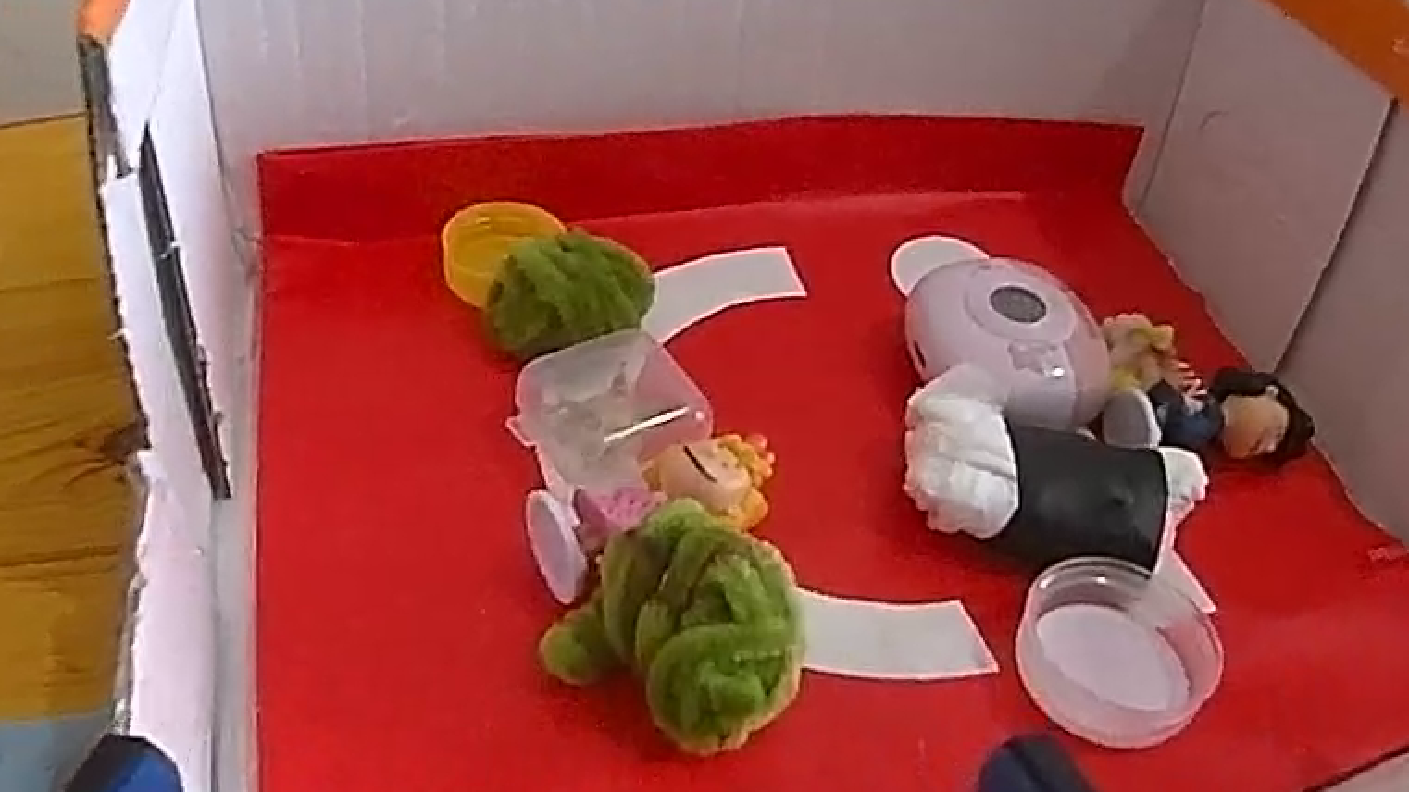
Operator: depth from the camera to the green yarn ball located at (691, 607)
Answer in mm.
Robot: 181
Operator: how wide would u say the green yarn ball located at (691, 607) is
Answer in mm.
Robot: 38
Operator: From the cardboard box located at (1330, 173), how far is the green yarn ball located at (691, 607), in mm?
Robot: 208
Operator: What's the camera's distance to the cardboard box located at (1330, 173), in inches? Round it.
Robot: 9
